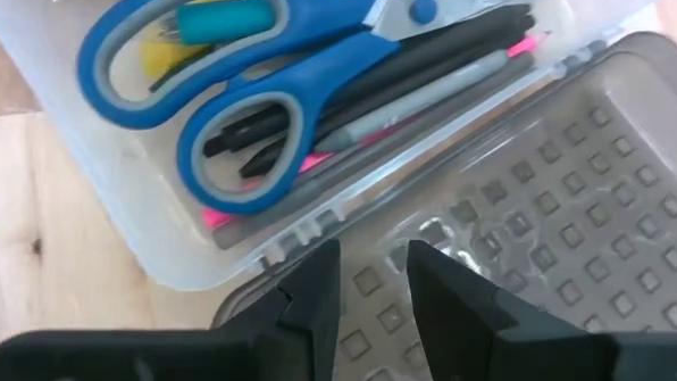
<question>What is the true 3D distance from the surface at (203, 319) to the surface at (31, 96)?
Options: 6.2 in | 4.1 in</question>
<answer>4.1 in</answer>
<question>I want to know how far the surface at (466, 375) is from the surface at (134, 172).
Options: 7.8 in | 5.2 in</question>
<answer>5.2 in</answer>
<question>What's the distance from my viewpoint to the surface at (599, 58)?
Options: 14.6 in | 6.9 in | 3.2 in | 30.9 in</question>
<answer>6.9 in</answer>
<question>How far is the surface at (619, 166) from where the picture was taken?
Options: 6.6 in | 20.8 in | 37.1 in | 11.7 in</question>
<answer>6.6 in</answer>
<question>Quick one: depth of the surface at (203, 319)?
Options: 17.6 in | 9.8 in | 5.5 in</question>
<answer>5.5 in</answer>
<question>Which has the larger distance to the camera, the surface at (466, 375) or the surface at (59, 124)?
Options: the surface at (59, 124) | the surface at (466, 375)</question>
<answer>the surface at (59, 124)</answer>
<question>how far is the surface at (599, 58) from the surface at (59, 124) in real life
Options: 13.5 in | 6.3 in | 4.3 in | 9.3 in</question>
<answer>9.3 in</answer>
